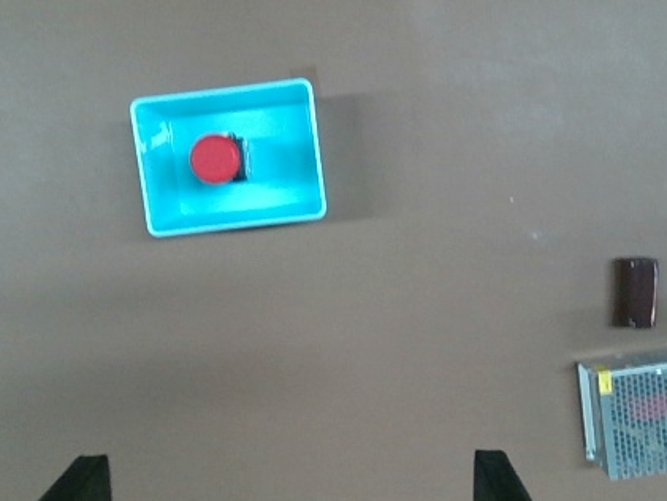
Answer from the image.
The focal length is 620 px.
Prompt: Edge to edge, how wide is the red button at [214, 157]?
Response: Just about 1.5 inches.

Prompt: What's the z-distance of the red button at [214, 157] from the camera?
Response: It's 18.7 inches away.

